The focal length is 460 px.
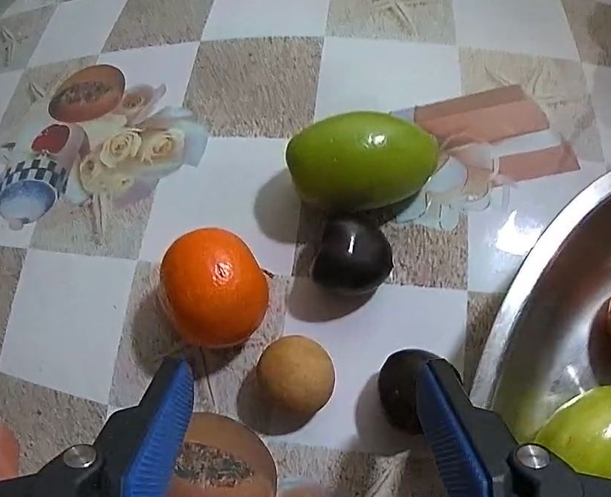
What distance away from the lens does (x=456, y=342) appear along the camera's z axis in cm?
15.7

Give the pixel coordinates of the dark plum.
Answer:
(404, 389)

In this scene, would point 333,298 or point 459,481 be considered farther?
point 333,298

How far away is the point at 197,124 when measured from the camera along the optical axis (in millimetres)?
207

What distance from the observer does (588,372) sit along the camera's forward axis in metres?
0.14

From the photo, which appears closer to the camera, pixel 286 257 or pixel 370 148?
pixel 370 148

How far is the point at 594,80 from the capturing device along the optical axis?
18.6 centimetres

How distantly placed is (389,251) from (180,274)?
71 millimetres

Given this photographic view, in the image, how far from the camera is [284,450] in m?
0.15

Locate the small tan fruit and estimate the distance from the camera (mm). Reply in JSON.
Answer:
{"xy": [296, 374], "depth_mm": 139}

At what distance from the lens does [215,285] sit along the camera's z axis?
138mm

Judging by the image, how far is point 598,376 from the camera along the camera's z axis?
5.62 inches

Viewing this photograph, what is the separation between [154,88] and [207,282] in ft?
0.44

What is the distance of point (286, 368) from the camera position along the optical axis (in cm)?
14.0

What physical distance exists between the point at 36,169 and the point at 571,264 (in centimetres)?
25.2

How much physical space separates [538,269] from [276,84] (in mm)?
144

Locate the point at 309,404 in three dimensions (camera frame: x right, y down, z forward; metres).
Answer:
(0.001, 0.049, 0.139)

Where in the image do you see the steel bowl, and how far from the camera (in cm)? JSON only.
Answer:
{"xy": [527, 290], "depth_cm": 12.8}

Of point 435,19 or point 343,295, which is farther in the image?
point 435,19

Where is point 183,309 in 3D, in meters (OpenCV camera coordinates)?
(-0.038, 0.019, 0.139)
